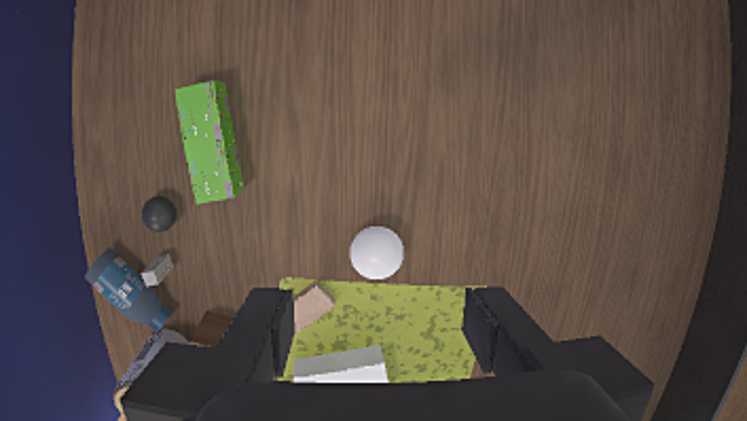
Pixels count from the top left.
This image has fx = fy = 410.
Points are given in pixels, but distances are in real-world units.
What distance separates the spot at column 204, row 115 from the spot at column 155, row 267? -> About 17cm.
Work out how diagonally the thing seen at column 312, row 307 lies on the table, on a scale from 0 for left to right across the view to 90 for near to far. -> About 38°.
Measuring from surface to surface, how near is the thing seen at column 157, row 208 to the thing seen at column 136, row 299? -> About 6cm.
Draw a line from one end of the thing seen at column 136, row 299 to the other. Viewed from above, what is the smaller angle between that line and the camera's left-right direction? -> About 44°.
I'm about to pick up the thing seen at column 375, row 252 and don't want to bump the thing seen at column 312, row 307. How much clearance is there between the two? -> About 5cm.
